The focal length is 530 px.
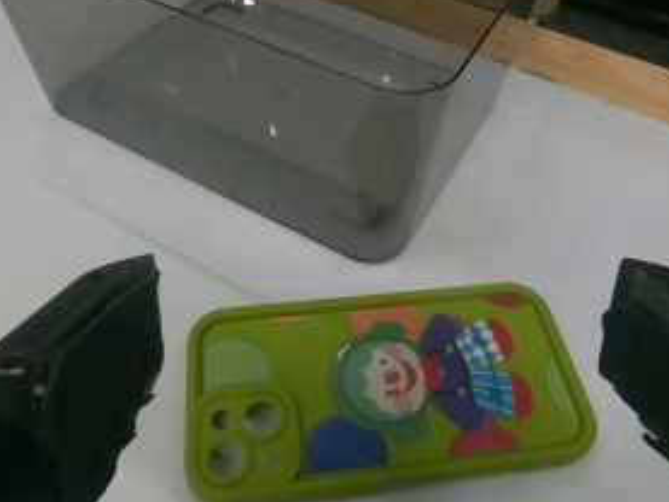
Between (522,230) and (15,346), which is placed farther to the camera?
(522,230)

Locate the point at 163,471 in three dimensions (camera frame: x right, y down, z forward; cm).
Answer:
(-6.2, 8.0, 18.8)

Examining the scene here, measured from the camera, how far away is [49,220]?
25.2cm

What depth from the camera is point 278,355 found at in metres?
0.206

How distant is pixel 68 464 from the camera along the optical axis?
0.211 feet

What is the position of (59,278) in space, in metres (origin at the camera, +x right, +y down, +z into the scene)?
(-0.123, 0.012, 0.233)

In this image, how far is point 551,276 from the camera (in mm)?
249

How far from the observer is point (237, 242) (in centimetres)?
25.0

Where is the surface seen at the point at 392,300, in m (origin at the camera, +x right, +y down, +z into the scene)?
(0.024, 0.021, 0.222)

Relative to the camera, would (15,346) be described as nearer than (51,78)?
Yes

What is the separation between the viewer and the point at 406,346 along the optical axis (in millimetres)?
212

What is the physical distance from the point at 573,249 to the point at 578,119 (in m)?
0.104

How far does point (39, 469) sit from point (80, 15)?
8.44 inches

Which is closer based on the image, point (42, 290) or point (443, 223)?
point (42, 290)

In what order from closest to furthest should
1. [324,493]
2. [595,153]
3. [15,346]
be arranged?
[15,346] → [324,493] → [595,153]

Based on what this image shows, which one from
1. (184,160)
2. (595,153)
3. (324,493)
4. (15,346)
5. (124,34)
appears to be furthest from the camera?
(595,153)

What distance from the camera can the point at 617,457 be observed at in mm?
200

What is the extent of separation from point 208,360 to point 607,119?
0.274m

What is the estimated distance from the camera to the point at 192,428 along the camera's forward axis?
18.6 centimetres

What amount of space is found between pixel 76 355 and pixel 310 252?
18.5cm

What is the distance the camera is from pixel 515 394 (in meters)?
0.202

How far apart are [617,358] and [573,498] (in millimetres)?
135

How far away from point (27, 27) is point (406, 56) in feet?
0.720
